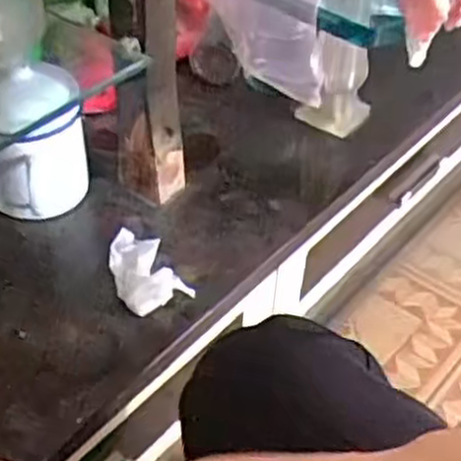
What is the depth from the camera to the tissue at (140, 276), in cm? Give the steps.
Edges: (117, 234), (165, 305)
Actual size across the line of sight ≈ 7.8 cm
Size in the image = √((165 - 117)² + (305 - 234)²) = 86 px
Focal length ≈ 770 px
Depth = focal length × actual size / size in the image = 770 × 7.8 / 86 = 69.8 cm
